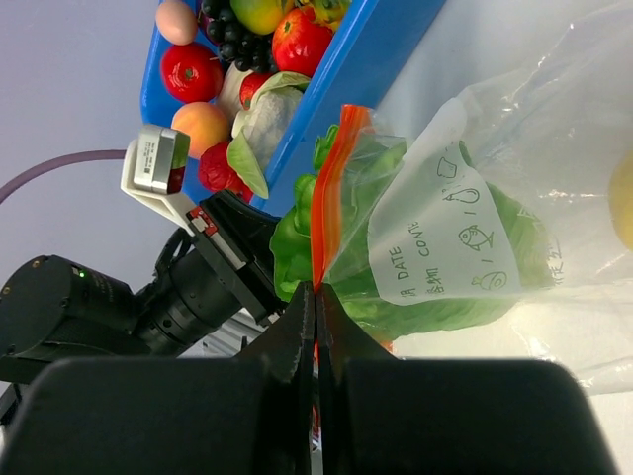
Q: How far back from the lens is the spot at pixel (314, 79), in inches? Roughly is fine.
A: About 12 in
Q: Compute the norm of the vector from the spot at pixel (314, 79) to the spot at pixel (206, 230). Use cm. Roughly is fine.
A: About 15 cm
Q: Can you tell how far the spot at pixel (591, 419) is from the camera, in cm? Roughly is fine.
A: About 3 cm
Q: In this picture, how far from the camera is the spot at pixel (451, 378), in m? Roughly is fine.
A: About 0.03 m
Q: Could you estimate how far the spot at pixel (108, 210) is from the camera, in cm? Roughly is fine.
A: About 66 cm
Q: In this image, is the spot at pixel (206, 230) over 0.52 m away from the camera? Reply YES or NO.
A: NO
